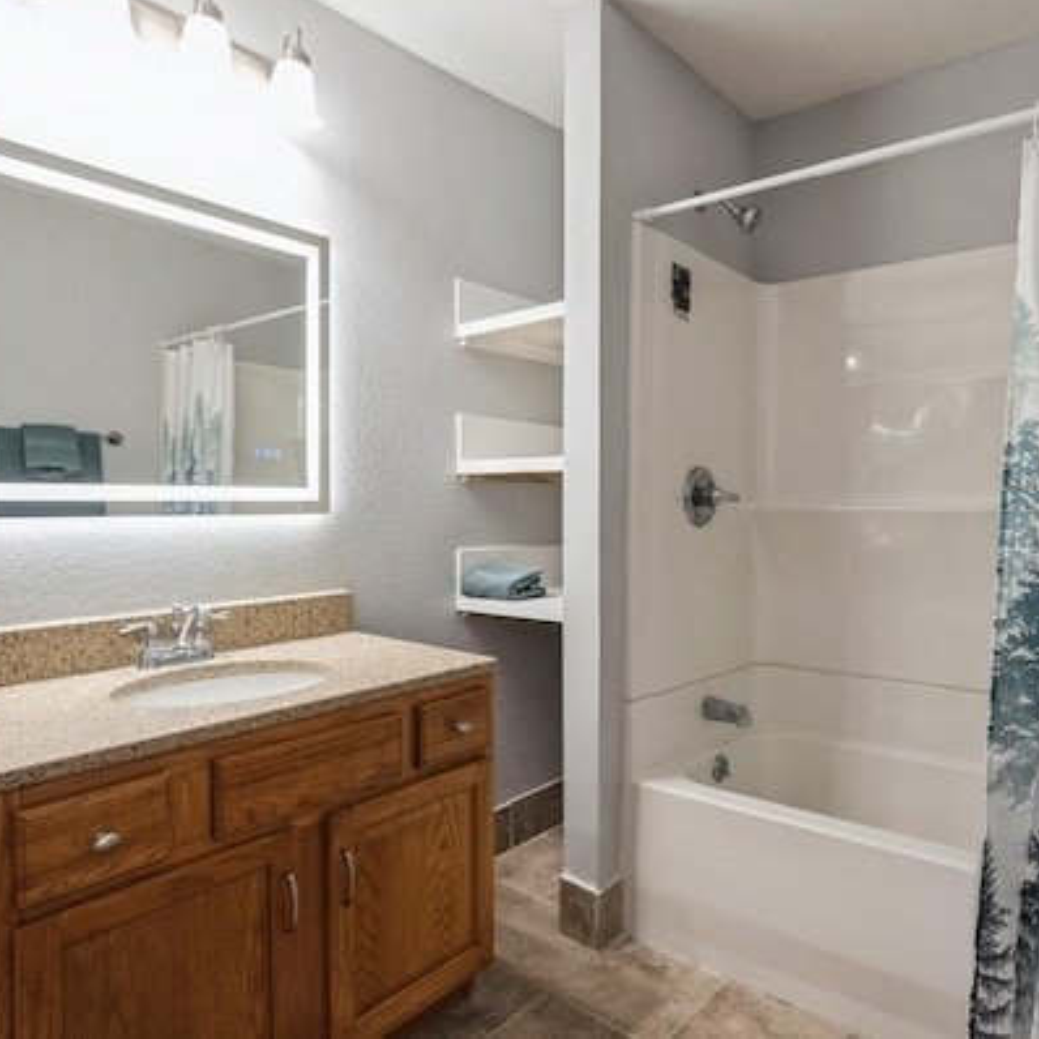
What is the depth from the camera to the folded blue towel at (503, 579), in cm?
232.0
